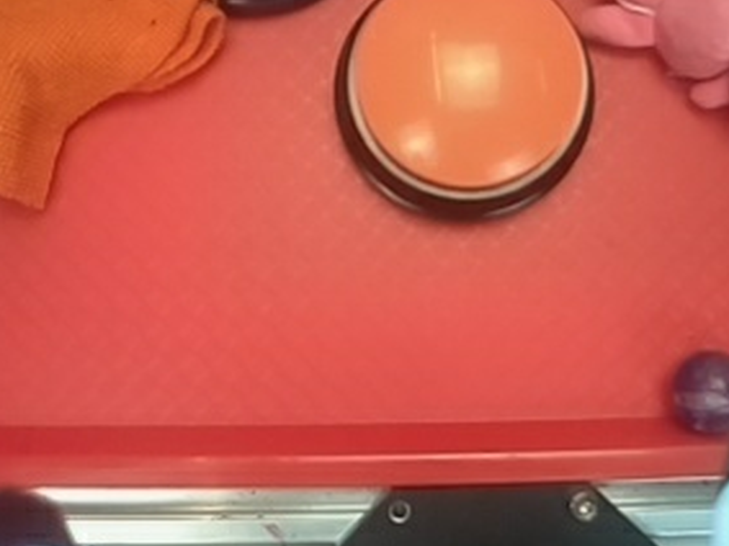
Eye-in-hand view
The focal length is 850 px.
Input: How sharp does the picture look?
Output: Slightly blurry and soft
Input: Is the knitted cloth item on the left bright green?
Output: No, the knitted cloth item on the left is orange.
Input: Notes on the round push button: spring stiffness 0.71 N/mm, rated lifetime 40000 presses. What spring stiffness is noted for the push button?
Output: The push button's spring stiffness is noted as 0.71 N/mm.
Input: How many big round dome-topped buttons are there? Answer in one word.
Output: One
Input: Give me the range from the camera to the orange button located at (464, 81). Measure in meters. Number only.
Output: 0.260
